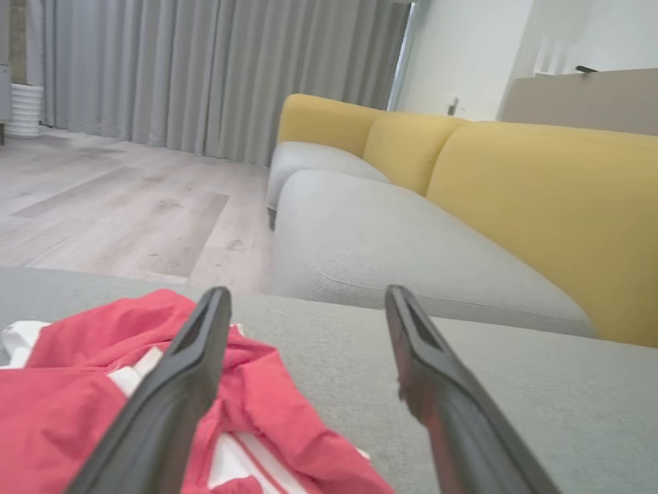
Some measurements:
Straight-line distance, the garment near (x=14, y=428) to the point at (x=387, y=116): 2.62 m.
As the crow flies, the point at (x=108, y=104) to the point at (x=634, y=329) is 3.69 m.
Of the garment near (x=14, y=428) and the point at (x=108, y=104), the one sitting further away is the point at (x=108, y=104).
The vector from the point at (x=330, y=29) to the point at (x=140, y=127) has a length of 1.78 m.
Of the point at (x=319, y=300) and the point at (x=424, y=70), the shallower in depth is the point at (x=319, y=300).
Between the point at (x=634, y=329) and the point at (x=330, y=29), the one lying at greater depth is the point at (x=330, y=29).
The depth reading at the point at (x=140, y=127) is 3.30 m.
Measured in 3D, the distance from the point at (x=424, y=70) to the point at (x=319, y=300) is 2.64 m.
